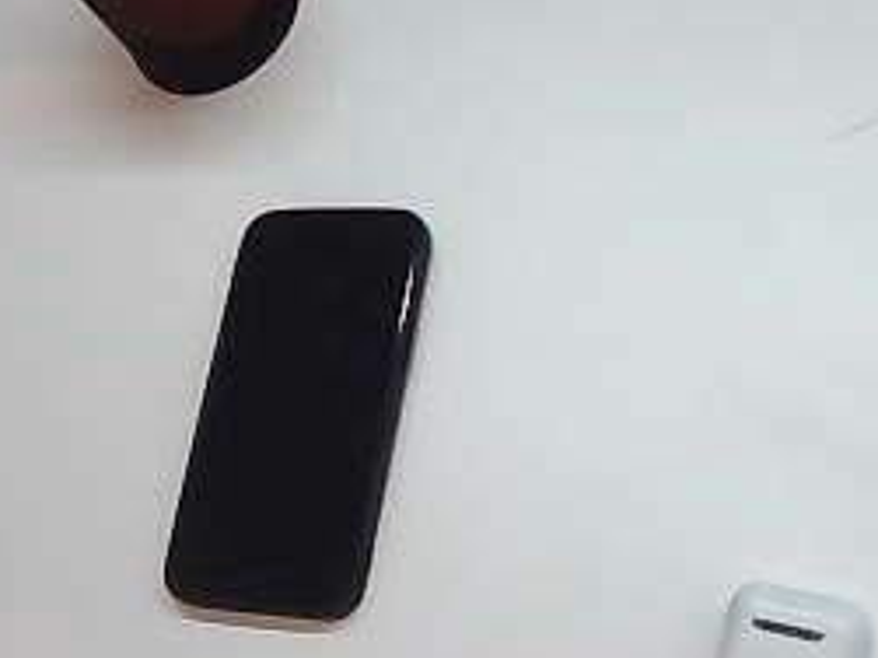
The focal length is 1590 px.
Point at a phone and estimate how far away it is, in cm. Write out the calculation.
Pixel: (278, 512)
Edge pixels: (258, 615), (335, 213)
Size in the image = √((335 - 258)² + (615 - 213)²) = 409 px
Physical size ≈ 16.2 cm
Distance = focal length · physical size / size in the image = 1590 · 16.2 / 409 = 63.0 cm
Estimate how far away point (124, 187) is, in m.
0.690
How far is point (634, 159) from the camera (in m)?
0.603
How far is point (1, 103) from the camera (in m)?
0.738
